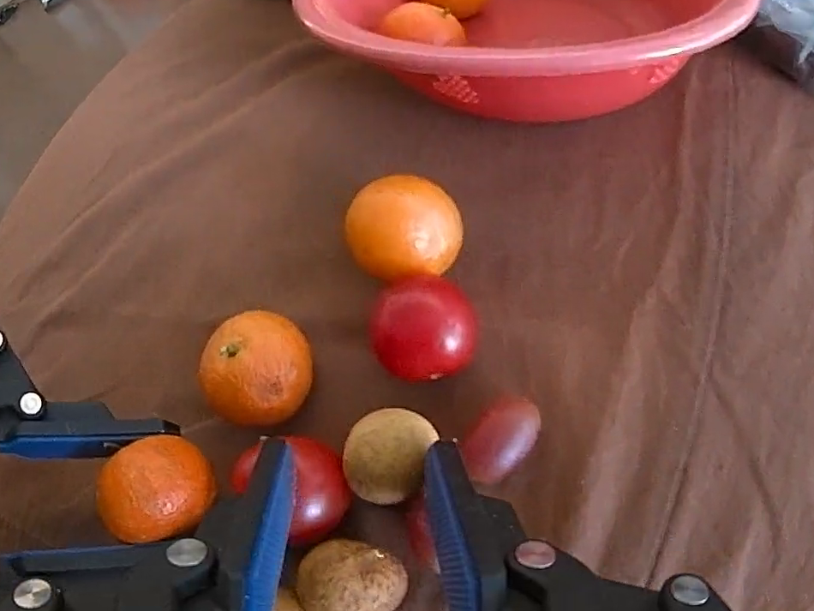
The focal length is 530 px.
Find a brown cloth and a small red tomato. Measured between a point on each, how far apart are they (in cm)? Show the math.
Brown cloth: pixel (765, 314), depth ≈ 12.6 cm
Small red tomato: pixel (422, 326), depth ≈ 13.9 cm
Offset across the image ≈ 10.9 cm
Depth offset = 13.9 - 12.6 = 1.3 cm
Total distance = √(offset across the image² + depth offset²) = √(10.9² + 1.3²) = 11.0 cm
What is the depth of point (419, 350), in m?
0.140
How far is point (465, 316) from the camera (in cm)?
13.9
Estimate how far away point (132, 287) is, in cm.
21.7
